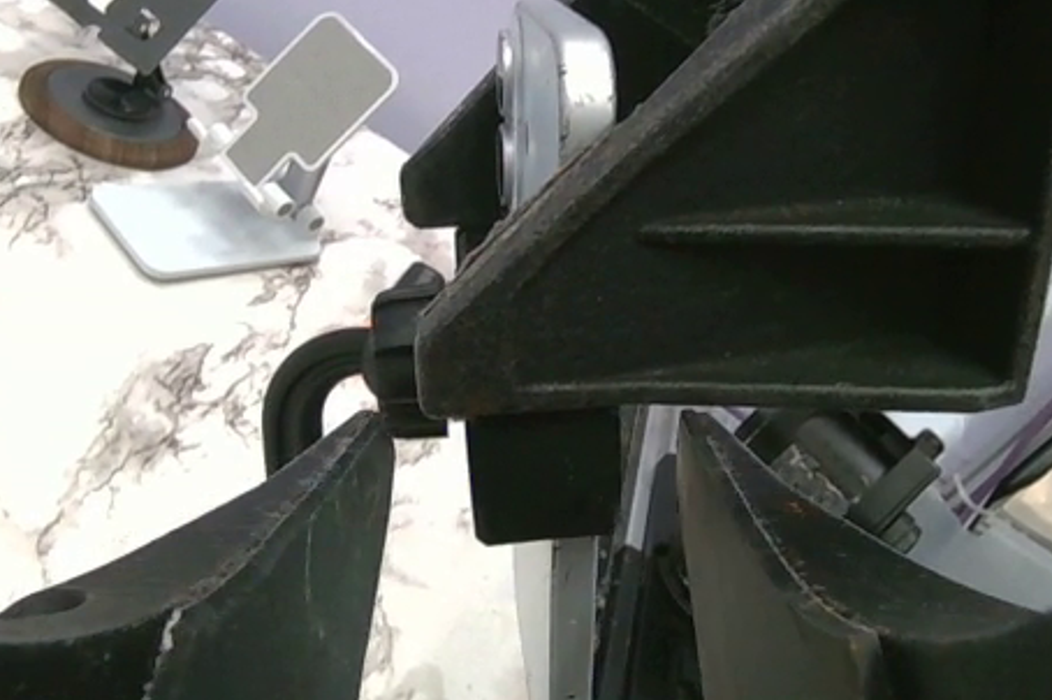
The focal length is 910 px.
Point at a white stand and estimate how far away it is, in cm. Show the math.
Location: (348, 84)
Opposite edges: (144, 270), (398, 76)
Size in the image = sqrt((398 - 144)^2 + (270 - 76)^2) = 320 px
Actual size ≈ 15.5 cm
Distance = focal length * actual size / size in the image = 910 * 15.5 / 320 = 44.1 cm
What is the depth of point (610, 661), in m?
0.415
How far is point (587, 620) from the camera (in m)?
0.153
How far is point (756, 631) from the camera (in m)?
0.082
